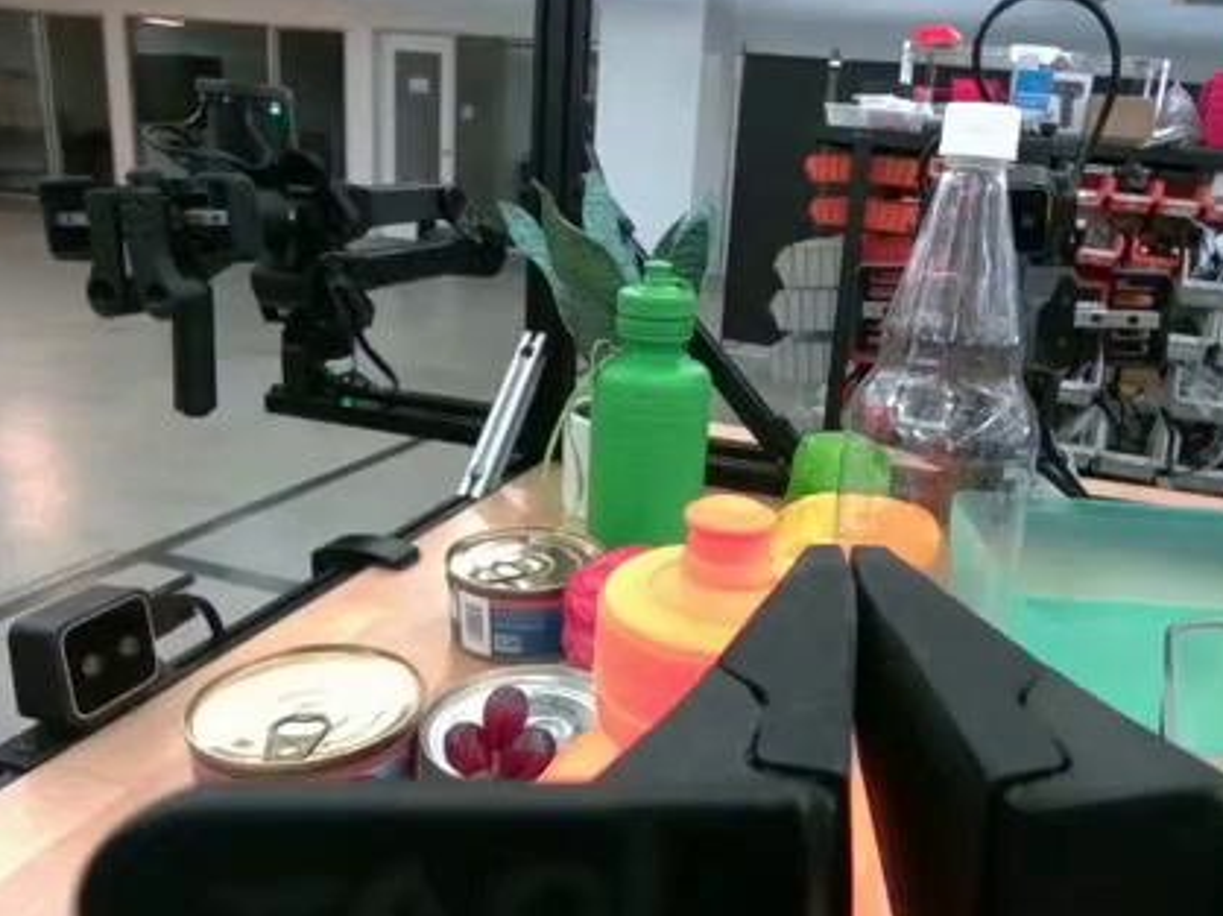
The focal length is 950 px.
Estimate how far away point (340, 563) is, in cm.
58.2
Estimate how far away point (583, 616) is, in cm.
44.1
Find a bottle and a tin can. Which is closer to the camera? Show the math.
Bottle: at (650, 393), depth ~ 54.6 cm
Tin can: at (308, 715), depth ~ 36.1 cm
Comparison: 36.1 < 54.6
Closer: tin can
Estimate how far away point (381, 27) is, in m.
4.998
